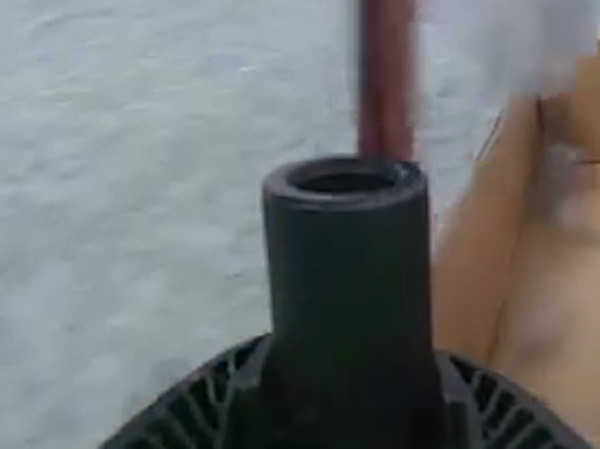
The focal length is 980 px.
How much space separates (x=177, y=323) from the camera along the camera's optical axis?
263 mm

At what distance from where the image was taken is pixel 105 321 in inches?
10.66

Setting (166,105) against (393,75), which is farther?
(166,105)

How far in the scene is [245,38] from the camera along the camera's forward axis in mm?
430

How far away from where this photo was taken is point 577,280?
243mm

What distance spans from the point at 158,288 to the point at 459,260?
0.099m

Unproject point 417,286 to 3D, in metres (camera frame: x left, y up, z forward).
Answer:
(-0.013, -0.007, 0.109)

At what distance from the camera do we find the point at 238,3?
1.548 ft

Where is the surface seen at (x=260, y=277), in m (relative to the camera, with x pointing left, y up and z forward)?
(0.011, -0.015, 0.274)

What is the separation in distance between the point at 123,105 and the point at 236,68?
0.154 ft

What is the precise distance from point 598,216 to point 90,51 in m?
0.269

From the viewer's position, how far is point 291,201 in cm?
10.3

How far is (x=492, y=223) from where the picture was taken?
236 mm

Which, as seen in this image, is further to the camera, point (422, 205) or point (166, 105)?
point (166, 105)

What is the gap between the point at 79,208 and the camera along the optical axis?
32.7 cm

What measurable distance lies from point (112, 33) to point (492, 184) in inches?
10.92

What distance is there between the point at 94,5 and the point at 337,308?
43.3cm

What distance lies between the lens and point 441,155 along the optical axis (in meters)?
0.310

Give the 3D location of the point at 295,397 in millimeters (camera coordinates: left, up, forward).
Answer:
(0, -19, 112)

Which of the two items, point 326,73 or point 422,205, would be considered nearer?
point 422,205

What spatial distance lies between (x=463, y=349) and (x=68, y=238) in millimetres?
147
